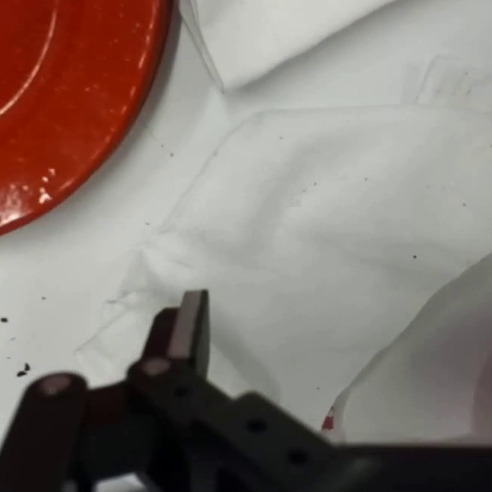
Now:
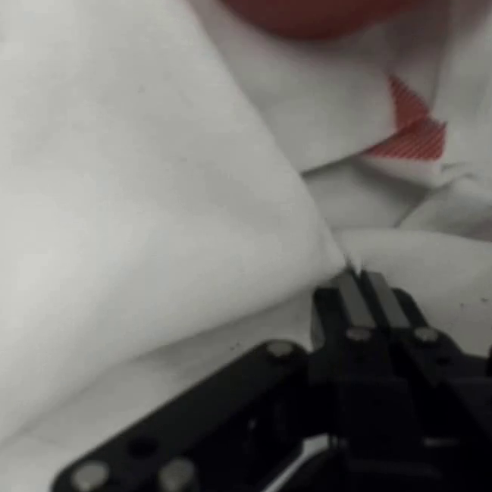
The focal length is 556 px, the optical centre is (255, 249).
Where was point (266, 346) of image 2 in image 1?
on the gripper
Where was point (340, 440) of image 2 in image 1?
on the gripper
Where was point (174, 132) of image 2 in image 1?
out of view
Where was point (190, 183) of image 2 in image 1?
out of view
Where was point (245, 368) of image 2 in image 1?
on the gripper
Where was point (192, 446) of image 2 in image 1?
on the gripper
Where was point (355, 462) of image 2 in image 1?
on the gripper
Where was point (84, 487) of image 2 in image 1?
on the gripper
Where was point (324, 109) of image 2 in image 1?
out of view
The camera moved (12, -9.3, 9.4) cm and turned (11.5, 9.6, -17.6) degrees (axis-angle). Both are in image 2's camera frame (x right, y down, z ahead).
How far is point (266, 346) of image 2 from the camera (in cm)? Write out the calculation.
Match in image 1: it moves with the camera, so can't triangulate
Depth ≈ 12.1 cm
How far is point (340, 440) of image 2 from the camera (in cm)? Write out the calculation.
Match in image 1: it moves with the camera, so can't triangulate
Depth ≈ 9.3 cm
